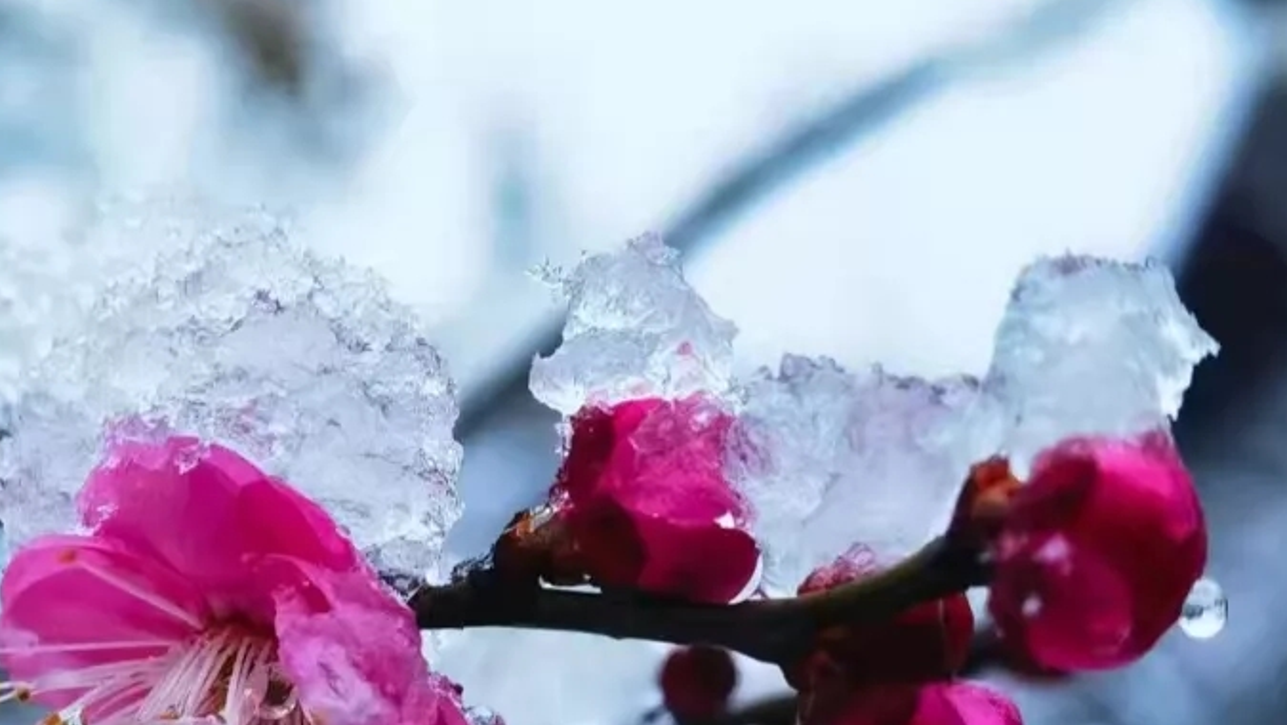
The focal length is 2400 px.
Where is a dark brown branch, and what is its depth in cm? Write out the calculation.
Pixel: (693, 619)
Endpoints: (418, 619), (984, 579)
Apparent size = √((984 - 418)² + (619 - 579)²) = 567 px
Physical size ≈ 2.5 cm
Distance = focal length · physical size / apparent size = 2400 · 2.5 / 567 = 10.6 cm
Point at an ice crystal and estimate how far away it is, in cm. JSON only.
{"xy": [237, 380], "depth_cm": 10.9}
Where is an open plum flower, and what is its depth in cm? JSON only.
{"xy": [233, 697], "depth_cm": 11.1}
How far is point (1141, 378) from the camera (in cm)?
9.9
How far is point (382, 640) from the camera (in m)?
0.101
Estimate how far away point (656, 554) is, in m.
0.107
